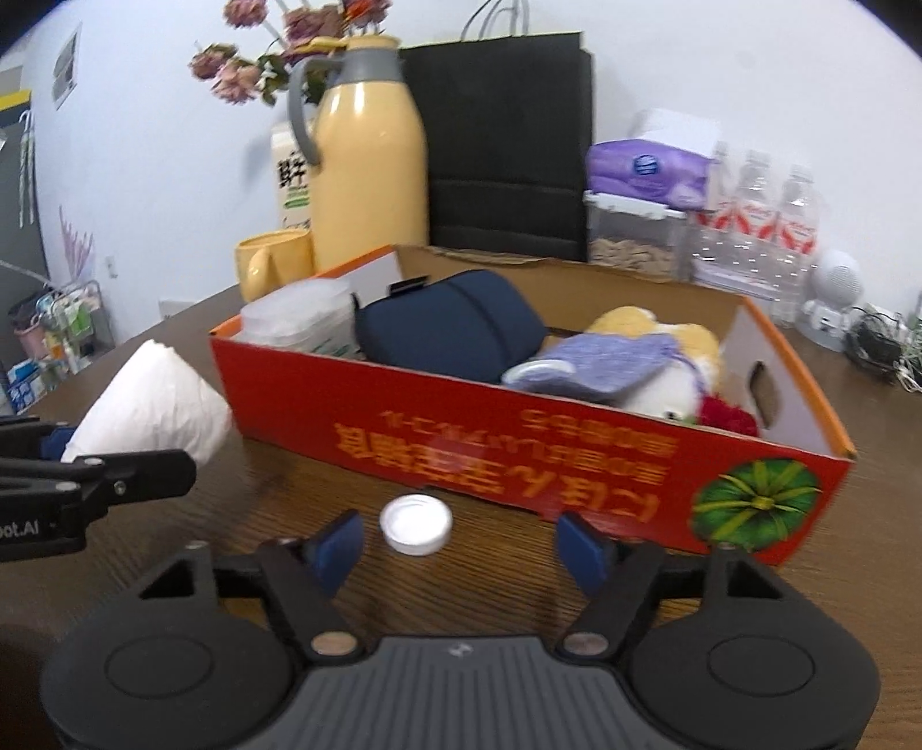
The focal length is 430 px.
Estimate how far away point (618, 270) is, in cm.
32.8
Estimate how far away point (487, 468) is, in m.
0.187
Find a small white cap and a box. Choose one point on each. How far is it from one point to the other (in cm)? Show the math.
Small white cap: pixel (416, 523), depth ≈ 18.6 cm
Box: pixel (517, 456), depth ≈ 17.7 cm
Offset across the image ≈ 5.3 cm
Depth offset = 18.6 - 17.7 = 0.9 cm
Total distance = √(offset across the image² + depth offset²) = √(5.3² + 0.9²) = 5.4 cm
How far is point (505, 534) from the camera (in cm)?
19.2
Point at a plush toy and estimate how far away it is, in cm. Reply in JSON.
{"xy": [687, 345], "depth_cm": 23.7}
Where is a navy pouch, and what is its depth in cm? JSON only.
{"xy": [456, 333], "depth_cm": 22.3}
